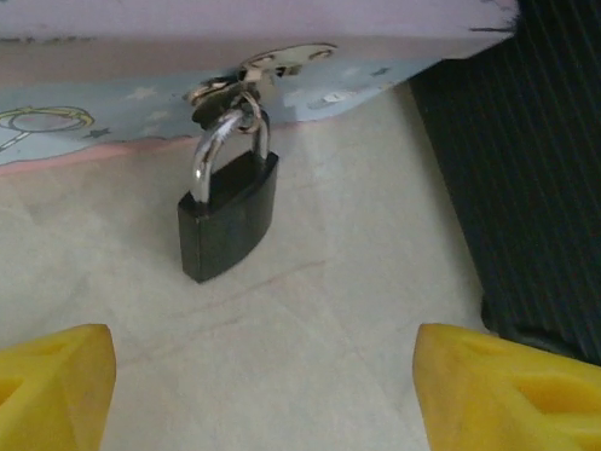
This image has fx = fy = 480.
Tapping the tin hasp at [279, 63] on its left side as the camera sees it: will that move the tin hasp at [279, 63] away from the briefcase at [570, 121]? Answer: No.
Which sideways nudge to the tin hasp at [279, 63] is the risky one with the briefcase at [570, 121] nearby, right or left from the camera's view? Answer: Right.
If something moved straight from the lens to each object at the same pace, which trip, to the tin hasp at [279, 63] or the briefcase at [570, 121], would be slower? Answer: The briefcase.
